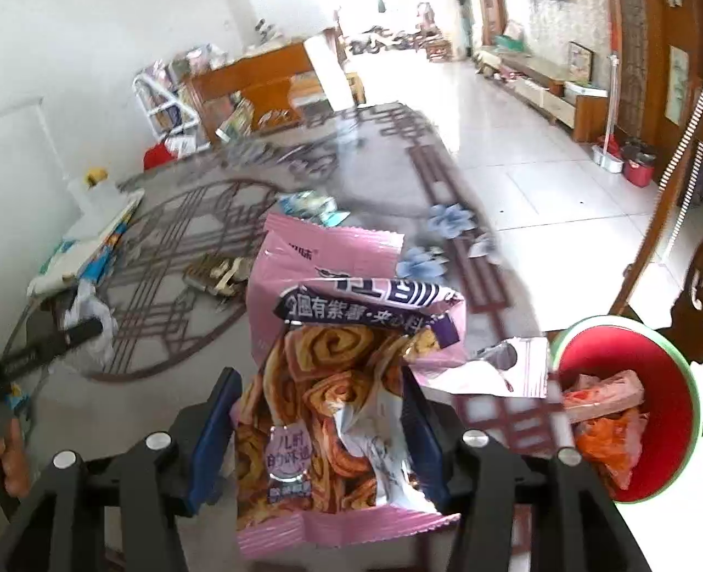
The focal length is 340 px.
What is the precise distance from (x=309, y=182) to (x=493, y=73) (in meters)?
3.477

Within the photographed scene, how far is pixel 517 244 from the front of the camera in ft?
4.445

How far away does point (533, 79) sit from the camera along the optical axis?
7.057ft

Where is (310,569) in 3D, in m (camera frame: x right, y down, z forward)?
(-0.022, 0.194, 0.170)

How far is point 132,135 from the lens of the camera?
0.941 m

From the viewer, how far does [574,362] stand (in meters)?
0.378

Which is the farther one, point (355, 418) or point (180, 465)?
point (355, 418)

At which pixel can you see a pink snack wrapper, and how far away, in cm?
[336, 384], 10.4 cm

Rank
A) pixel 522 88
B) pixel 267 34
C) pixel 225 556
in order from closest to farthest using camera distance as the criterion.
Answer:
1. pixel 225 556
2. pixel 522 88
3. pixel 267 34

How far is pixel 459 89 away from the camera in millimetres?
2879

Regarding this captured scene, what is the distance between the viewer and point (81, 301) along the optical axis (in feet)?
0.721

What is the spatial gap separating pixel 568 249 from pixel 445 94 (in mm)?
2264

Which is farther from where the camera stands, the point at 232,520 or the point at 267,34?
the point at 267,34

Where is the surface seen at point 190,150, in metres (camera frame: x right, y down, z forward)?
(-0.587, -0.510, 1.083)

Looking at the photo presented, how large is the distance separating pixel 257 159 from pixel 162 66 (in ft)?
3.130

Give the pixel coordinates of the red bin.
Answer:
(649,362)

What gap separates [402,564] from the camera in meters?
0.164

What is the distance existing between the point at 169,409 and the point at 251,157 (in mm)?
529

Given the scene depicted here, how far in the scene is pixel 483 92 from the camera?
2740 mm
